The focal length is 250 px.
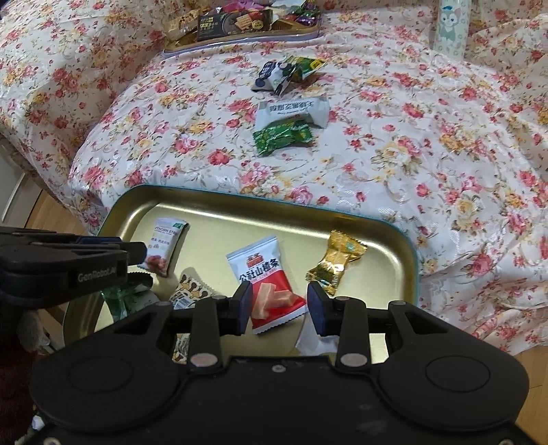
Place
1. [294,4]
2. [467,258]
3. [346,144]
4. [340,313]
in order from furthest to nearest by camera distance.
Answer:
[294,4] > [346,144] > [467,258] > [340,313]

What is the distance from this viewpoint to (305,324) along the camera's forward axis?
183 mm

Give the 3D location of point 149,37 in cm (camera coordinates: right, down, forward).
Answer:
(-28.2, -40.1, 38.4)

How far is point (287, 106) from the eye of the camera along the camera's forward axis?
0.250 m

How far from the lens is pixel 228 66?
0.351m

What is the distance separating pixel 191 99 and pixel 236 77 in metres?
0.075

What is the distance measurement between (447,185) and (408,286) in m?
0.110

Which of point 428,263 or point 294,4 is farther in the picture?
point 294,4

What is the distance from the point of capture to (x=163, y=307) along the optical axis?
8.2 centimetres

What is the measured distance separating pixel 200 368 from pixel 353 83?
34.5cm

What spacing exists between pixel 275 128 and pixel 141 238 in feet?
0.621

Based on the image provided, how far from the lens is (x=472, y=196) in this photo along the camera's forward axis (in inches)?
7.87

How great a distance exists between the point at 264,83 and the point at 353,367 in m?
0.321

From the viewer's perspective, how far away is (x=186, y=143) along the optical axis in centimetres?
27.8

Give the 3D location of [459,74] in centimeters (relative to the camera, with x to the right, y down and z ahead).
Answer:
(29.4, -24.8, 29.0)

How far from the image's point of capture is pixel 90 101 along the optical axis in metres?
0.339

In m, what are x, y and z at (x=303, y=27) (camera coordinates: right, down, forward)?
(0.039, -0.326, 0.332)

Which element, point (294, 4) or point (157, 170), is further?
point (294, 4)

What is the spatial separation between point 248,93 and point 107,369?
1.097ft

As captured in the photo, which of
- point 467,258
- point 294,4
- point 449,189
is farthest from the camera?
point 294,4

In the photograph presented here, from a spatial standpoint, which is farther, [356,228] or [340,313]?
[356,228]

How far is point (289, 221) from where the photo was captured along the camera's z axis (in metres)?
0.237

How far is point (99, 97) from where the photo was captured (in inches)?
14.00
